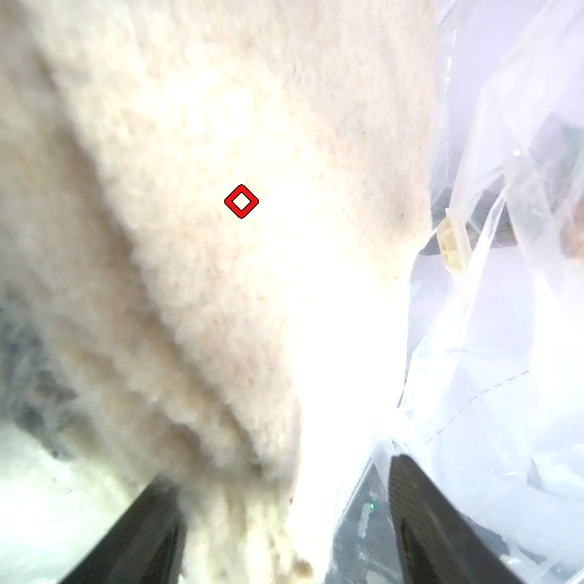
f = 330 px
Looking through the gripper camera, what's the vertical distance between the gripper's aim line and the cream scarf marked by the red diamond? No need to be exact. Up: 7 cm.
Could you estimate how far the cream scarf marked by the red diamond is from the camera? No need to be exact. 8 cm.
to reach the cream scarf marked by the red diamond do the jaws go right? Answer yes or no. No.
